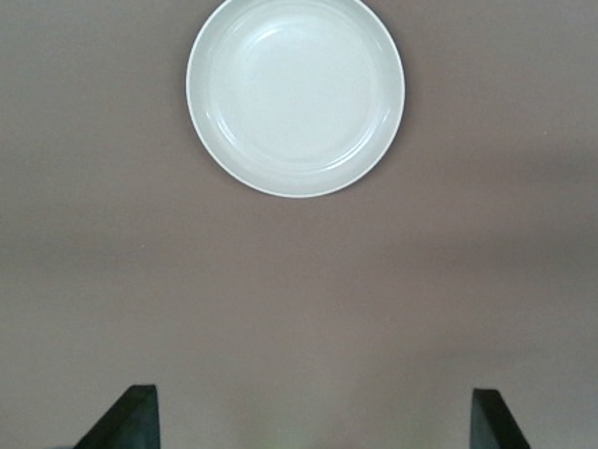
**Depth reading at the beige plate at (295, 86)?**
503mm.

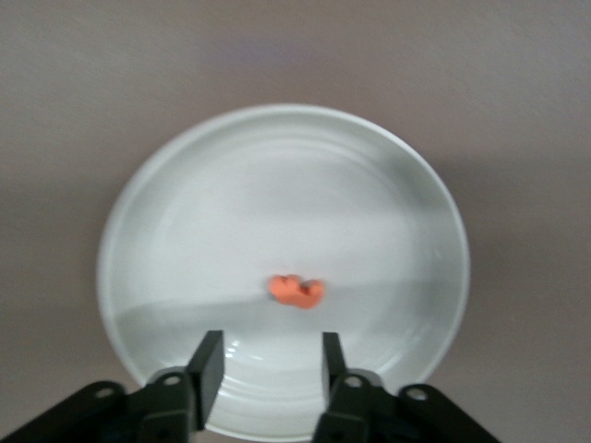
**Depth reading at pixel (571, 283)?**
235mm.

